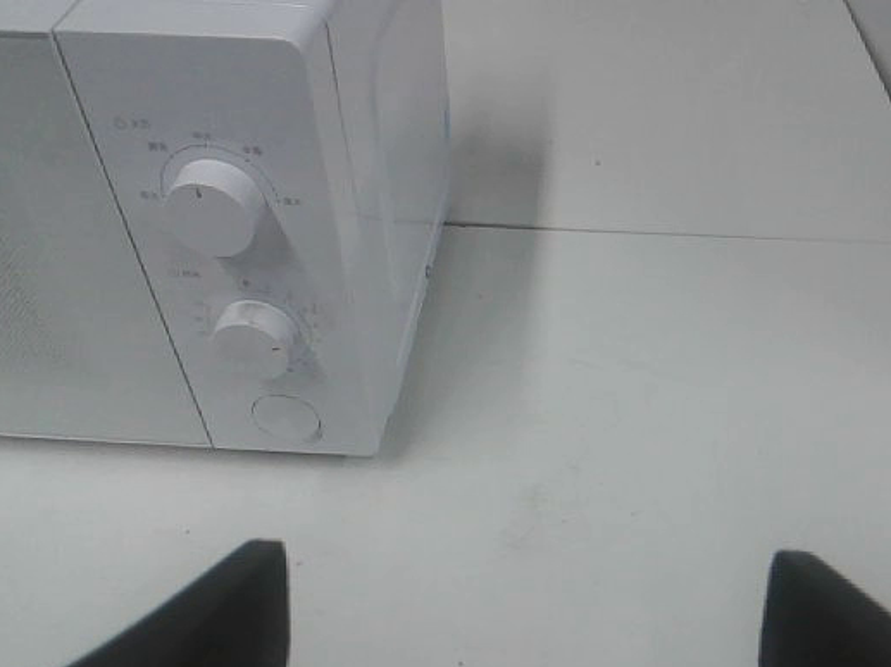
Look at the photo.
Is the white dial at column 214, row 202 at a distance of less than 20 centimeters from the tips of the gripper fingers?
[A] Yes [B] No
[B]
